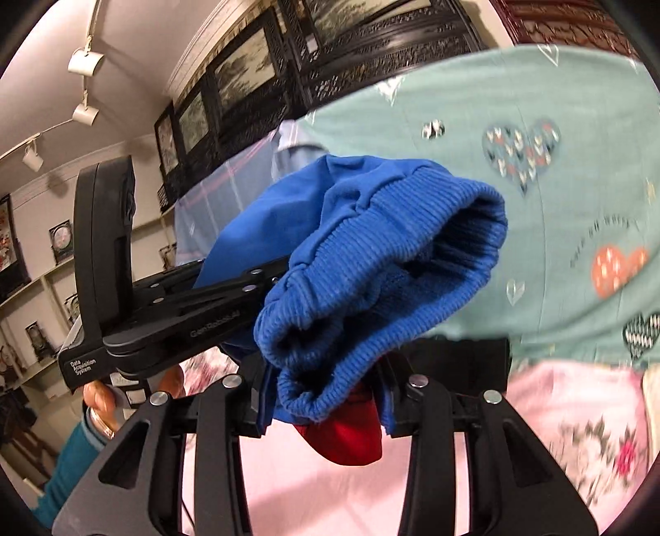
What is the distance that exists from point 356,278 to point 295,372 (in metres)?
0.04

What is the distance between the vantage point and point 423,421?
0.06 meters

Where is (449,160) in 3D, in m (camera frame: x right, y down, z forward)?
(0.240, -0.212, 0.424)

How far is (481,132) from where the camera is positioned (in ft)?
1.17

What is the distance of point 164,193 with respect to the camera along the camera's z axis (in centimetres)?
188.6

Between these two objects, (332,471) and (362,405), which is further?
(332,471)

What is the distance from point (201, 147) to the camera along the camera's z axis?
4.254ft

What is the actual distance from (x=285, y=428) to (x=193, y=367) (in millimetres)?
301

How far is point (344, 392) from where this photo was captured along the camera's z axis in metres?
0.08

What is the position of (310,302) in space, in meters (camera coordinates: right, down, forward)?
(-0.004, 0.009, 0.069)

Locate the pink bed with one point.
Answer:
(536, 417)

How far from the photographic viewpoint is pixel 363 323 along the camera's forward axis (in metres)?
0.08

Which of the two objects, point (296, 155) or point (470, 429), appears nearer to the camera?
point (470, 429)

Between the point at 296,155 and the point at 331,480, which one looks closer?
the point at 331,480

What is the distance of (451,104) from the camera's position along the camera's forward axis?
36.9cm

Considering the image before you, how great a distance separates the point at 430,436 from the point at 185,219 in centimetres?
165.2

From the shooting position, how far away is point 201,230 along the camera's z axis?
131.2 cm

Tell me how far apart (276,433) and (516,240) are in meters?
0.66
